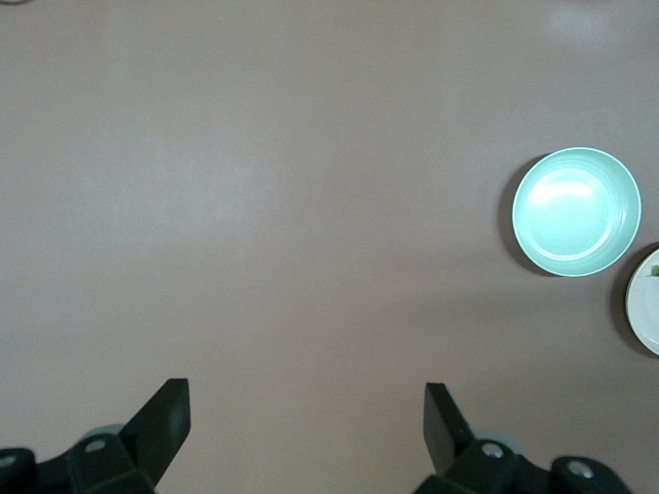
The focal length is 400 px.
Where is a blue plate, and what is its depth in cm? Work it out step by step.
Pixel: (578, 200)
Edge pixels: (577, 147), (577, 275)
Size in pixels = 275 - 147 = 128 px
True size ~ 19.8 cm
Depth = focal length * true size / size in pixels = 400 * 19.8 / 128 = 61.9 cm
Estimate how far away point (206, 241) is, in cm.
63.9
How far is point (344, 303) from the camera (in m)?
0.647
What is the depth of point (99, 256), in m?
0.641
